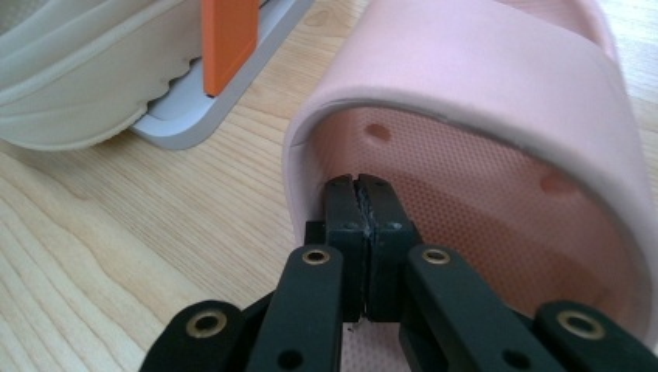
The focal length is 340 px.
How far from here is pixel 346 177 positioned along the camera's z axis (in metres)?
0.116

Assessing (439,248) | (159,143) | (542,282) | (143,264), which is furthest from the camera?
(159,143)

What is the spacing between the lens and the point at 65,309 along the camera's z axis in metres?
0.145

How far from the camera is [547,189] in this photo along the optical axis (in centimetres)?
11.4

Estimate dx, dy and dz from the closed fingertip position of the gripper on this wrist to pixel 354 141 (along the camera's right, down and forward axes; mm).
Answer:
(3, -26, 36)

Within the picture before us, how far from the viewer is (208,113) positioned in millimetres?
165

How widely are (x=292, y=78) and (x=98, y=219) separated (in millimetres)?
119

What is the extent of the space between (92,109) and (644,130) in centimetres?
23.4

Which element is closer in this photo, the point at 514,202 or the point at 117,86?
the point at 514,202

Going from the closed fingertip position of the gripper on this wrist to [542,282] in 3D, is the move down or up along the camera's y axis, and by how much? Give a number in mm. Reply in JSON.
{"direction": "down", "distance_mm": 22}

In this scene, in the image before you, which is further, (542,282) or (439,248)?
(542,282)

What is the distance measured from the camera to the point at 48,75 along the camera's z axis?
0.131 metres

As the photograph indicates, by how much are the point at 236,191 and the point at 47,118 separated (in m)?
0.083

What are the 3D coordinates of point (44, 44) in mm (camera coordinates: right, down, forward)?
(-107, -53, 126)

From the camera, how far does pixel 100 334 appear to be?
138 millimetres

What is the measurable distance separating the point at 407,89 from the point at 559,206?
7.6cm

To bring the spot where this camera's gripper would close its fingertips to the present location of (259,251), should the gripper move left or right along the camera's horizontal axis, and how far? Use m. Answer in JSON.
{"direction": "left", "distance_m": 0.037}

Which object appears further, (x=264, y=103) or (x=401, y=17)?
(x=264, y=103)

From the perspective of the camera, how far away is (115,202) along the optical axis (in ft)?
0.540

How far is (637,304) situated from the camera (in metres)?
0.072

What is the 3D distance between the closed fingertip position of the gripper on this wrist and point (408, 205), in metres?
0.031

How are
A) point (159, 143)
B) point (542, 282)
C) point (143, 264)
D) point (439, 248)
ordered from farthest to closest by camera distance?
point (159, 143), point (143, 264), point (542, 282), point (439, 248)

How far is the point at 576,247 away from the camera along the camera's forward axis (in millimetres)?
97

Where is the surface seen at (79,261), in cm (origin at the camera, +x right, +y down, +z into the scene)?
(-11.4, 3.5, 15.4)

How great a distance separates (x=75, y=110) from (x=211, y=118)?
5.6 cm

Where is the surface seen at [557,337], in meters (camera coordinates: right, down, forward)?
(0.036, 0.024, 0.052)

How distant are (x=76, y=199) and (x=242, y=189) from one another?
8.9cm
